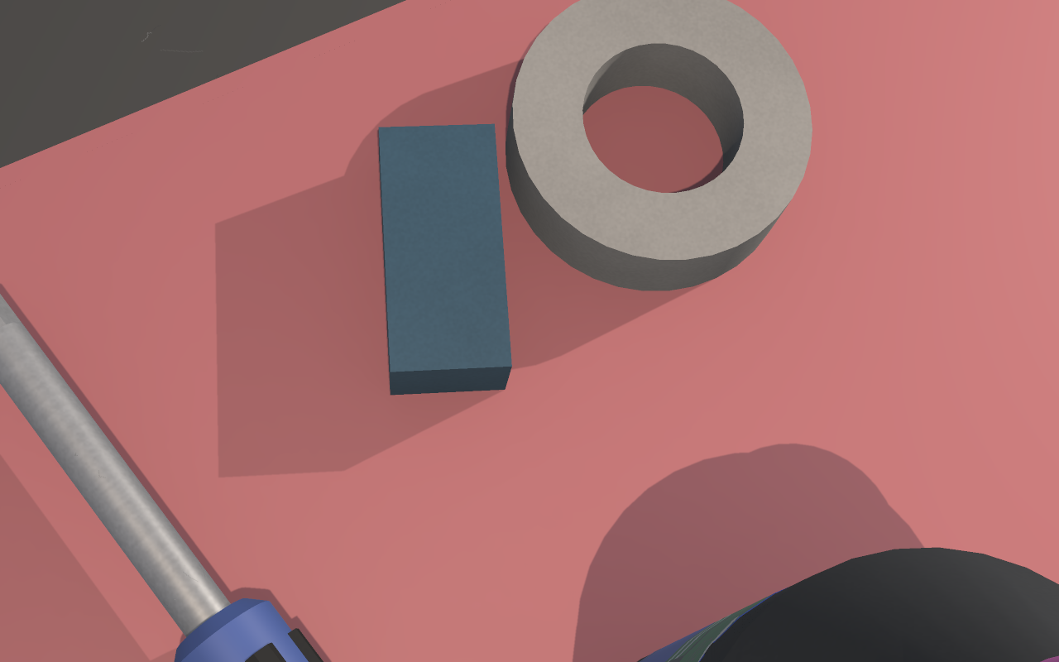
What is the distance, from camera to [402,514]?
0.933 ft

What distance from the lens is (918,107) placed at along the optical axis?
319mm

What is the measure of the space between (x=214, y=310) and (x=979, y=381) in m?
0.154

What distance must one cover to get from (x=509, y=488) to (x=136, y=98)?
391mm

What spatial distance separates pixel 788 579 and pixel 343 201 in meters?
0.115

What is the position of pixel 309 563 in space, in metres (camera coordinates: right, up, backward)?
(-0.041, -0.044, -0.280)

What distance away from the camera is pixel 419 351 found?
0.276 meters

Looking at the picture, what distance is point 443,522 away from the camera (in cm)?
28.5

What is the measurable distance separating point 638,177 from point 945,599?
6.60 inches

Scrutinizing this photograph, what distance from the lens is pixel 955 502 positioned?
29.5 centimetres

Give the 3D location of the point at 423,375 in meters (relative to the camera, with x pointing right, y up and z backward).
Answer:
(-0.020, -0.008, -0.278)

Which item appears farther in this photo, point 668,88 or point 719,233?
point 668,88

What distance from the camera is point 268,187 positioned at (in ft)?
0.987

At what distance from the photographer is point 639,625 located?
0.282 m

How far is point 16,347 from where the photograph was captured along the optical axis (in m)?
0.271

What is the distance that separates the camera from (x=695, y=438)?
0.294 m

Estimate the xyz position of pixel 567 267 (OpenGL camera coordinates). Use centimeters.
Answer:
(0.8, 1.3, -30.2)

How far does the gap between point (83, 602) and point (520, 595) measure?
0.265 feet

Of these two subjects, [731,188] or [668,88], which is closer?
[731,188]

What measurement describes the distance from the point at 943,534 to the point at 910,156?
80 mm

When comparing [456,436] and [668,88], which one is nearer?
[456,436]
